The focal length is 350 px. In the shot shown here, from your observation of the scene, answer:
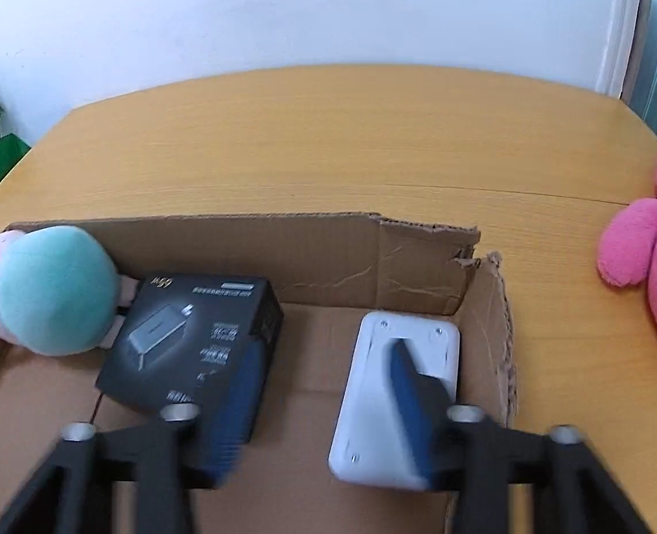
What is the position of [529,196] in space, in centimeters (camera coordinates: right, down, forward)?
(21.9, -7.3, 33.2)

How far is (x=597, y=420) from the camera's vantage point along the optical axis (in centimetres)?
18.3

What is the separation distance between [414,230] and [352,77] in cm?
47.2

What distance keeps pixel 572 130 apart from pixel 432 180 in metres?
0.30

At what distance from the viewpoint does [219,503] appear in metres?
0.17

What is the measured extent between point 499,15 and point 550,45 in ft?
0.42

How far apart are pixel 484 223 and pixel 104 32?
0.87m

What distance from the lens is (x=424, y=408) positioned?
0.08 m

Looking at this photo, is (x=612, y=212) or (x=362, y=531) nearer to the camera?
(x=362, y=531)

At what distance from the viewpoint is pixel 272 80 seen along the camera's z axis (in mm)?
584

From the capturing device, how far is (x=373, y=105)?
18.84 inches

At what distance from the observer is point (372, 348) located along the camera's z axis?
0.21 m

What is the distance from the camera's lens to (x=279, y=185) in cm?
37.3

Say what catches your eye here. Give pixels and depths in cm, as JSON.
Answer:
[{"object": "pastel plush", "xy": [56, 291], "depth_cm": 18.9}, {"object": "open cardboard box", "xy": [311, 251], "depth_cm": 23.3}, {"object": "black charger box", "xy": [196, 342], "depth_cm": 19.6}]

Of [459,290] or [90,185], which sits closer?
[459,290]

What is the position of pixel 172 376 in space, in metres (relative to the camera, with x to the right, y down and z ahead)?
(-0.089, 0.064, 0.183)

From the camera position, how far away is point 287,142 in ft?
1.41

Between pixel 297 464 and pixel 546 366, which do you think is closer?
pixel 297 464
